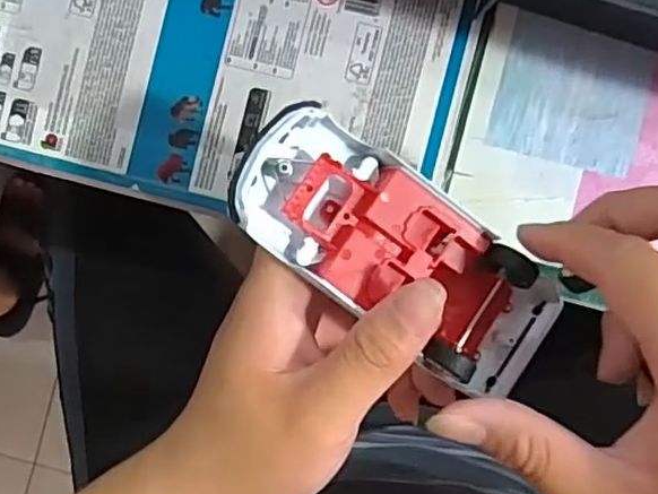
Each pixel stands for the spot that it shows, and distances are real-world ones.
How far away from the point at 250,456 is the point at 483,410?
0.080m

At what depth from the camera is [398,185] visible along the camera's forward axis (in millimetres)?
247

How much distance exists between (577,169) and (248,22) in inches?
6.94

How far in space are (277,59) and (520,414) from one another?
203mm

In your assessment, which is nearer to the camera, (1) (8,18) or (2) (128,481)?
(2) (128,481)

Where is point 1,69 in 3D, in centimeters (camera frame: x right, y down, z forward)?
(-16.6, -9.0, 33.4)

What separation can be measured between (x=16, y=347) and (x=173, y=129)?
0.834 m

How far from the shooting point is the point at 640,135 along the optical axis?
34.7 cm

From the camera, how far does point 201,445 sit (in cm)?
24.7

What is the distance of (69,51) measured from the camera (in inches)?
13.16

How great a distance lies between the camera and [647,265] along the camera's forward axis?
21.4 cm

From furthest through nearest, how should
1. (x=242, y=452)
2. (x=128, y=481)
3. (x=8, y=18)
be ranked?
(x=8, y=18), (x=128, y=481), (x=242, y=452)

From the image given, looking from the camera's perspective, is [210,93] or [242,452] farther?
[210,93]

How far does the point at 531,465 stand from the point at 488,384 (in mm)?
50

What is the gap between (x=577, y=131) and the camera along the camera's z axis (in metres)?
0.346

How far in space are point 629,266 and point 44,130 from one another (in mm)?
270

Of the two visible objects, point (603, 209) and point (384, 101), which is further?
point (384, 101)

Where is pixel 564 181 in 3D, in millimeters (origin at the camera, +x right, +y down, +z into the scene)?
(113, -32, 346)

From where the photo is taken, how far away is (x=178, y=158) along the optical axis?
1.115 ft

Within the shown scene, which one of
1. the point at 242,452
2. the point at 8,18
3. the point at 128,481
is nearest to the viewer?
the point at 242,452

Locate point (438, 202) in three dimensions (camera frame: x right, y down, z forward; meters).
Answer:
(0.038, -0.016, 0.250)

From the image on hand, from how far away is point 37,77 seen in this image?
33.5 cm

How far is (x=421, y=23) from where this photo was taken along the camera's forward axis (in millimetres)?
343
